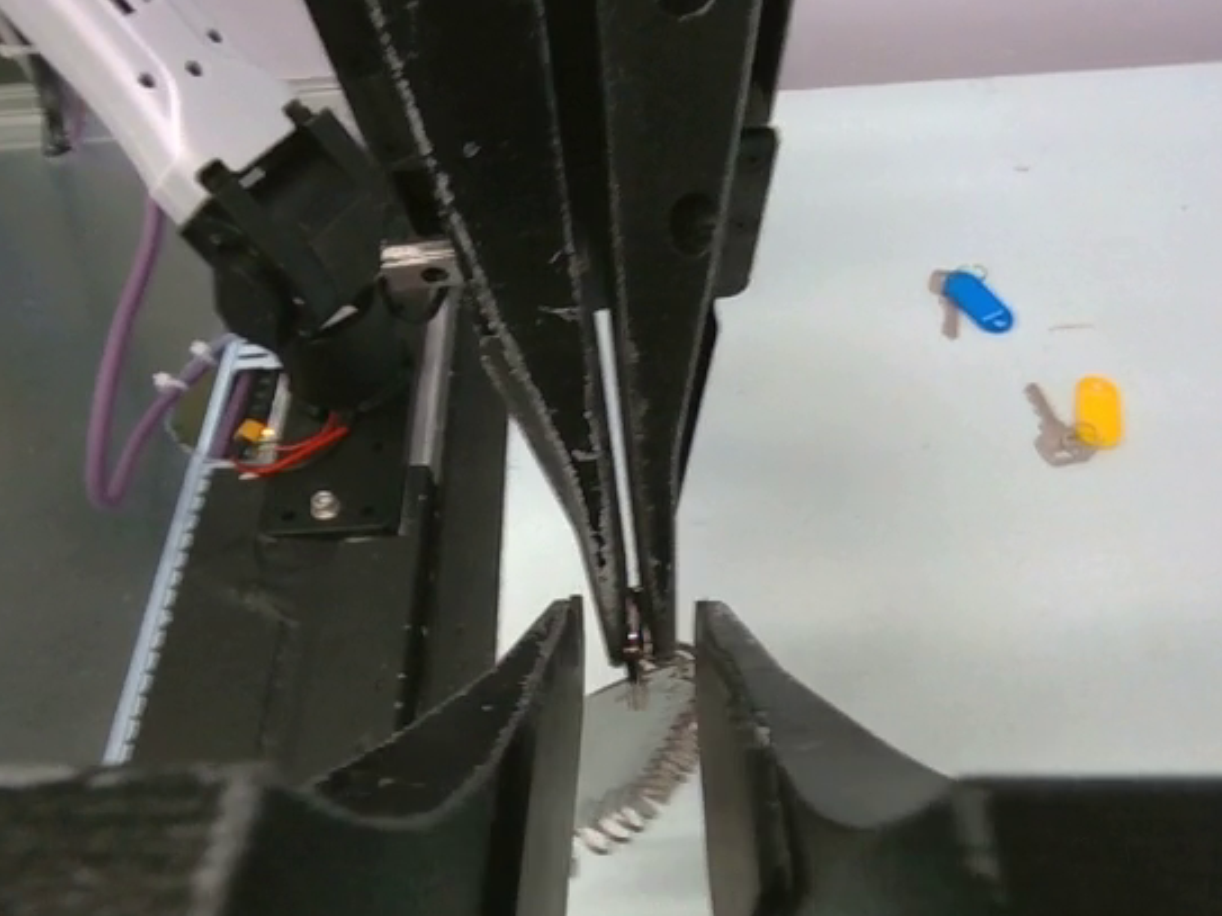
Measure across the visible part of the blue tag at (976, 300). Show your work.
Actual size ≈ 4.7 cm
Endpoints: (950, 274), (1007, 331)
Size in pixels = sqrt((1007 - 950)^2 + (331 - 274)^2) = 81 px
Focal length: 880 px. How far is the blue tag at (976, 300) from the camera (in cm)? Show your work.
Distance = focal length * actual size / size in pixels = 880 * 4.7 / 81 = 51.1 cm
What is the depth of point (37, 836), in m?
0.033
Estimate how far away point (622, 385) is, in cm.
14.2
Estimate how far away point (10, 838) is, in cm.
3.3
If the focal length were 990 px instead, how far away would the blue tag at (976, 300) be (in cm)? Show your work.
Distance = focal length * actual size / size in pixels = 990 * 4.7 / 81 = 57.4 cm
